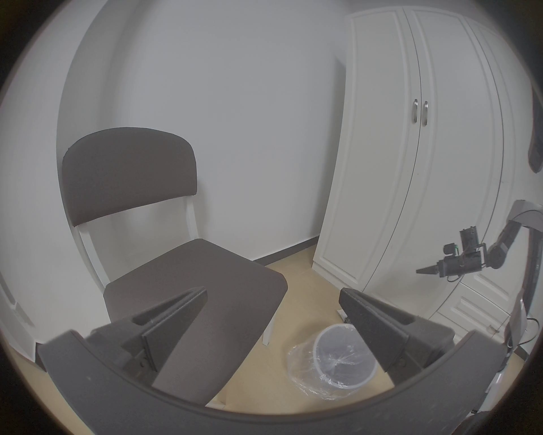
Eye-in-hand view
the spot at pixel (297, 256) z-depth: 46.4 in
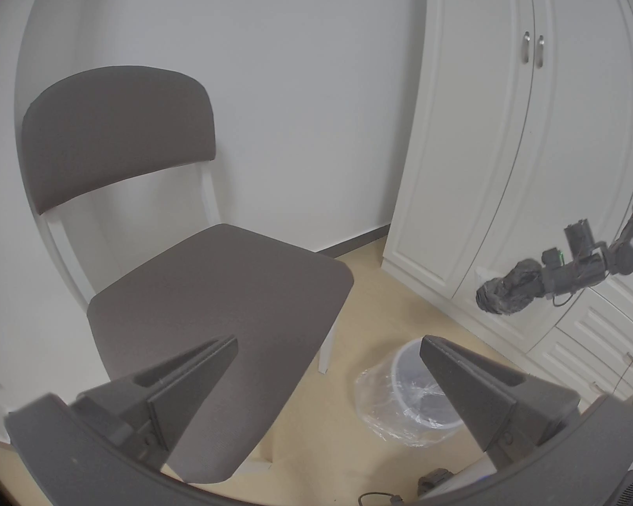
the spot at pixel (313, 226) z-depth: 35.8 in
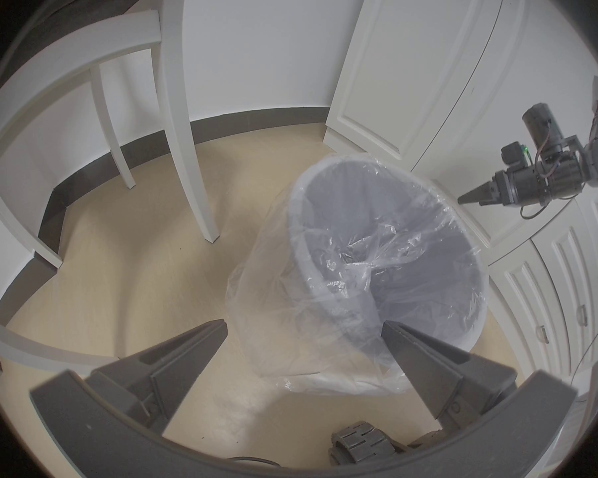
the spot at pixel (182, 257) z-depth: 12.6 in
